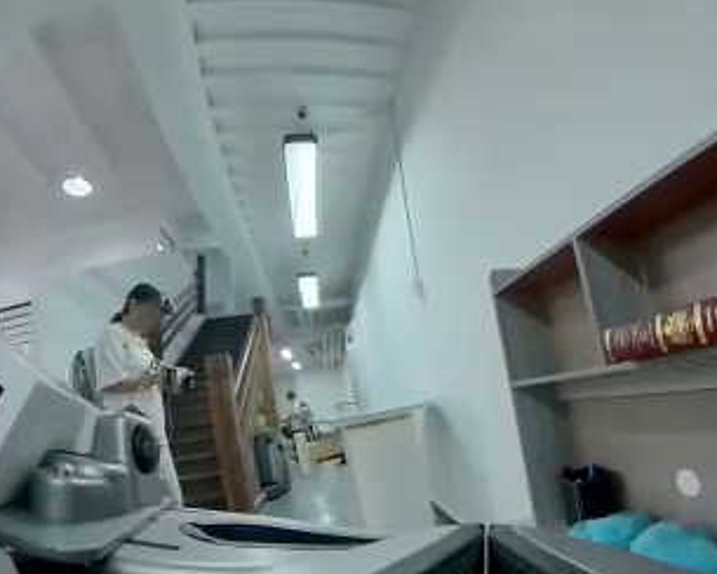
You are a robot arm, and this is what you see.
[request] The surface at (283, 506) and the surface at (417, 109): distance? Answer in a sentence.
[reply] That's roughly 332.2 cm.
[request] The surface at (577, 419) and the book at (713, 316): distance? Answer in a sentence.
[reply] That's roughly 52.0 cm.
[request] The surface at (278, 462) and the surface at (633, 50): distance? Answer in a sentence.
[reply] That's roughly 410.1 cm.
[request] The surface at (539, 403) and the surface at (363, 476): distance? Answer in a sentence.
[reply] That's roughly 90.1 cm.
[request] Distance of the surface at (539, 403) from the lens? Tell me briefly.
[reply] Maybe 67.3 cm.
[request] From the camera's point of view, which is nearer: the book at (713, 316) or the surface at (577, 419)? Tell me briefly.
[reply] the book at (713, 316)
